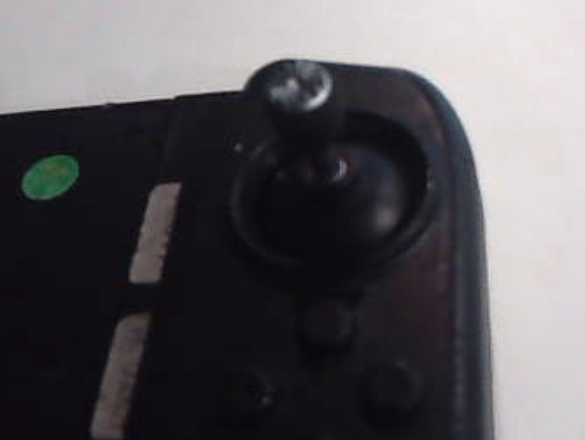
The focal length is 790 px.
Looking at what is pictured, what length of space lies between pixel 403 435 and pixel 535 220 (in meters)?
0.071

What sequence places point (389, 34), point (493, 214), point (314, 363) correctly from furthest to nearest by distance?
point (389, 34) > point (493, 214) > point (314, 363)

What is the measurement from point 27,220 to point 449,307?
0.257ft

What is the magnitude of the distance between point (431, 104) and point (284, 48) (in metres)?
0.072

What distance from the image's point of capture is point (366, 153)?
0.374 ft

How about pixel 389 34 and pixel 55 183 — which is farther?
pixel 389 34

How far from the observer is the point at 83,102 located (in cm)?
19.5

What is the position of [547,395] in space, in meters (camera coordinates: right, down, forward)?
(0.044, 0.030, 0.131)

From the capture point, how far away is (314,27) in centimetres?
18.8

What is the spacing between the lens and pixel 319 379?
0.323ft

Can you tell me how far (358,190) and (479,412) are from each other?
3.5cm

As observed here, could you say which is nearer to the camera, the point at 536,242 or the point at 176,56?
the point at 536,242

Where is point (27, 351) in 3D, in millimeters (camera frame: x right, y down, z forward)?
(-40, 20, 127)

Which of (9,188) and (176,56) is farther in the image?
(176,56)

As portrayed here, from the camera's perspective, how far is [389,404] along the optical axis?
9.2 cm

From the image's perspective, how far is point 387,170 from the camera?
0.112m

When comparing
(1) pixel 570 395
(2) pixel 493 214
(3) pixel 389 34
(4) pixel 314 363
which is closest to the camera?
(4) pixel 314 363

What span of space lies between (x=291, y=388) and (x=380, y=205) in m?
0.028

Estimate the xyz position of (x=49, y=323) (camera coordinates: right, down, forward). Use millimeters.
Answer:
(-37, 16, 129)

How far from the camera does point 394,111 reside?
121 millimetres

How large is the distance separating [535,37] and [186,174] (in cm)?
8.4

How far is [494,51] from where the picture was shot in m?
0.171

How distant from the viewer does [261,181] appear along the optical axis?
116mm
